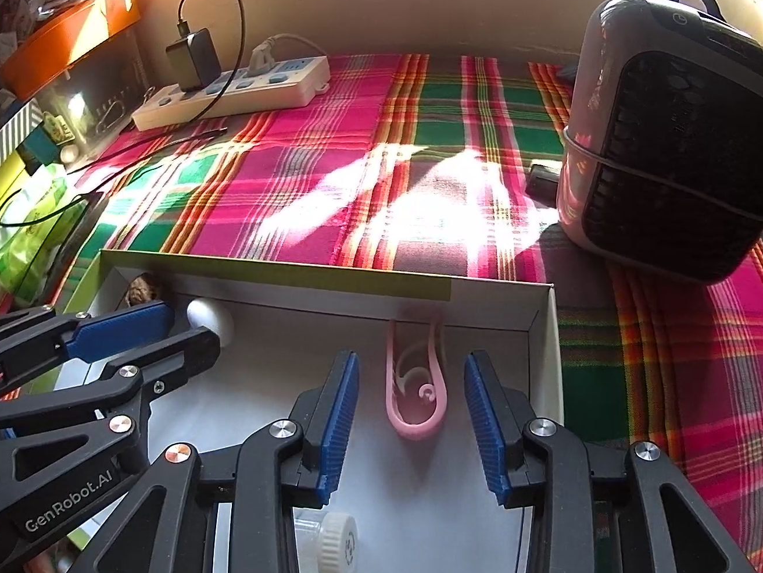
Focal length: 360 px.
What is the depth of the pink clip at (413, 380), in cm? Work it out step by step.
Actual span ≈ 2.0 cm
Edge pixels: (386, 380), (444, 381)
Apparent span = √((444 − 386)² + (381 − 380)²) = 58 px
Distance from the camera = focal length × actual span / apparent span = 360 × 2.0 / 58 = 12.4 cm
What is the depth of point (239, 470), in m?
0.062
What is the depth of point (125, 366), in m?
0.089
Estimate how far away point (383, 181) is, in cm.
21.8
